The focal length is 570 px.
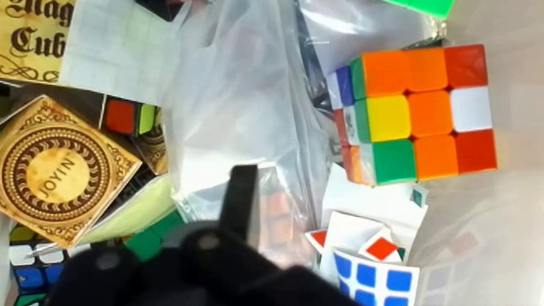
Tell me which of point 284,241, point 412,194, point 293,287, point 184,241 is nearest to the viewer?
point 293,287

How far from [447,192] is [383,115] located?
0.414ft

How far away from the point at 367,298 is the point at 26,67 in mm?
236

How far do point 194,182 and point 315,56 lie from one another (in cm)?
9.8

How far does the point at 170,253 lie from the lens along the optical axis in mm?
120

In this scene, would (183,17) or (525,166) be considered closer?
(525,166)

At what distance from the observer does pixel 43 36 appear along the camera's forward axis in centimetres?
26.7

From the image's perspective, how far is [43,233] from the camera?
288 mm

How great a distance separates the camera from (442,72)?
9.35 inches

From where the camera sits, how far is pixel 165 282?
0.115 metres

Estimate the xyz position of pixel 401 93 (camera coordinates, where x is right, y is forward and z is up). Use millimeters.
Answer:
(55, 236, 25)

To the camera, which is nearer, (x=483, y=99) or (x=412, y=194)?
(x=483, y=99)

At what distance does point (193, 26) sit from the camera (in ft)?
0.836

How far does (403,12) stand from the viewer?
26.4cm

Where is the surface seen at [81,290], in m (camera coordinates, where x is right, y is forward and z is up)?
(-0.033, 0.103, -0.024)

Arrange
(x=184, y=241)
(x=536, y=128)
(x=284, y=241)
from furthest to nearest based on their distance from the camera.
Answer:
1. (x=284, y=241)
2. (x=536, y=128)
3. (x=184, y=241)

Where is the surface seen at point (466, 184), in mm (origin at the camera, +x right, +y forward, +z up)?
(110, 316, -18)

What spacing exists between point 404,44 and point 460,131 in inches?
2.21

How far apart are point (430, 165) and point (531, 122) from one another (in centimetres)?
4.4

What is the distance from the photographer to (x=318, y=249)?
370 millimetres

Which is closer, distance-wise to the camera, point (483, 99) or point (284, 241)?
point (483, 99)

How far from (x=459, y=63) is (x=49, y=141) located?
0.192 m

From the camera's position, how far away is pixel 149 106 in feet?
0.958
